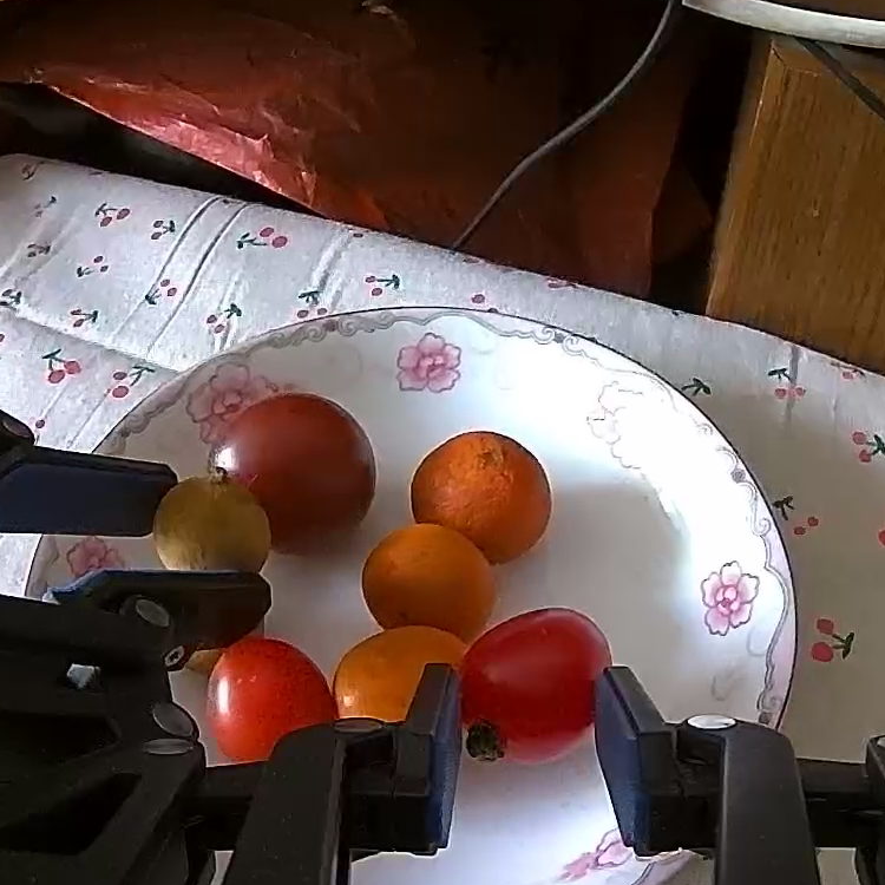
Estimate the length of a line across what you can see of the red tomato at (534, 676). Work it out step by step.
Physical size ≈ 2.8 cm
Endpoints: (530, 612), (540, 761)
Size in pixels = √((540 - 530)² + (761 - 612)²) = 149 px
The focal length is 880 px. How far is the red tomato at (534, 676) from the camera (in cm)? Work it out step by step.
Depth = focal length · physical size / size in pixels = 880 · 2.8 / 149 = 16.5 cm
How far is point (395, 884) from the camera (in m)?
0.168
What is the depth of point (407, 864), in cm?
17.5
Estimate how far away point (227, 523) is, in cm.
18.3
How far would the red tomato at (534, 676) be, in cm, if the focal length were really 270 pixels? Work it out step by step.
Depth = focal length · physical size / size in pixels = 270 · 2.8 / 149 = 5.1 cm
